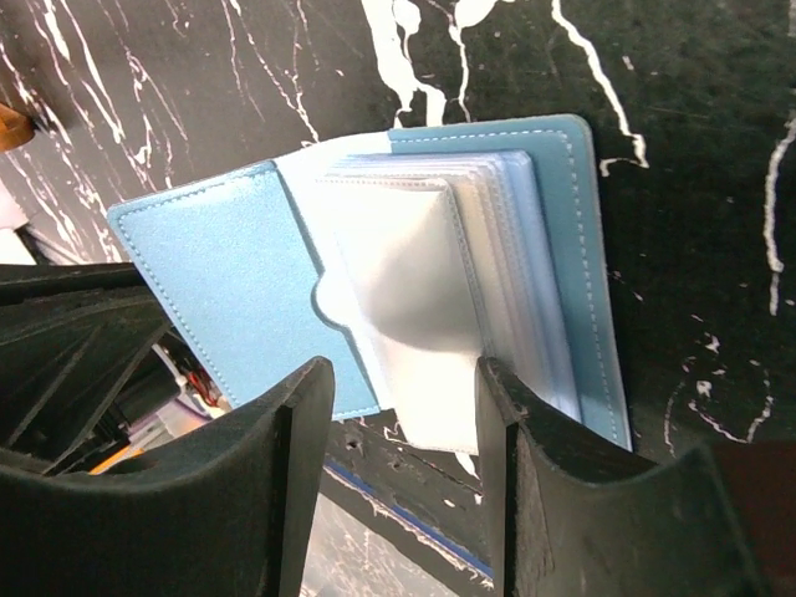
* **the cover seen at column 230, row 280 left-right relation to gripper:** Left.
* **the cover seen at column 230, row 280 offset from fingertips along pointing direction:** 4 cm.
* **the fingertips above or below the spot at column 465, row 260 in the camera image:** Below.
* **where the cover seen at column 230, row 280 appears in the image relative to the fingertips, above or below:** Above.
